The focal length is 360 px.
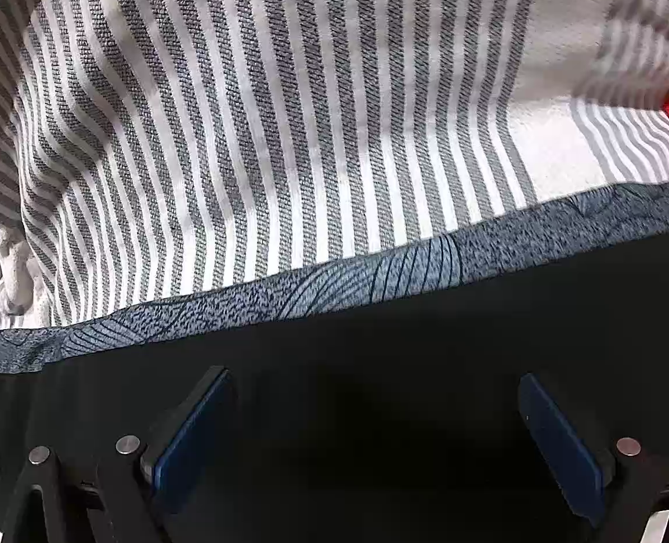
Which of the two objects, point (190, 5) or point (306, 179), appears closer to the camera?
point (190, 5)

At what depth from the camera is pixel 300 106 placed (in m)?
0.168

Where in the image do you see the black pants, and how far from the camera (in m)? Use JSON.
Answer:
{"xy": [372, 366], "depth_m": 0.170}

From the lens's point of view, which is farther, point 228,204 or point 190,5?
point 228,204

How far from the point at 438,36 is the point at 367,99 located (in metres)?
0.050

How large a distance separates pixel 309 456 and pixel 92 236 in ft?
0.631

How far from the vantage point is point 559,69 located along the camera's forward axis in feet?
0.490

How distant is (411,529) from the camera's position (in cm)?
12.6

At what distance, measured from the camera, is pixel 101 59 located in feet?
0.419

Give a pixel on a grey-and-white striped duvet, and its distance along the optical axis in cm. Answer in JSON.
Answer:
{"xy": [256, 76], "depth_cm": 15.3}

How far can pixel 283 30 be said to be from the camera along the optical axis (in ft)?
0.450

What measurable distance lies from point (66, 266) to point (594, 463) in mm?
301

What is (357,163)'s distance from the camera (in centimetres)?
19.1

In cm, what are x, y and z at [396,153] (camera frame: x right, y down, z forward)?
(3.3, -6.5, 18.9)

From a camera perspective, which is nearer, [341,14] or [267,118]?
[341,14]

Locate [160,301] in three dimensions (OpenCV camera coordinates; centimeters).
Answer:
(-10.6, 1.8, 19.9)

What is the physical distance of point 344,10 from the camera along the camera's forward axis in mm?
131

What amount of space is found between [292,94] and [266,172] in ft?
0.149

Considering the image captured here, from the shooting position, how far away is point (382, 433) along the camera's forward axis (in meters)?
0.153
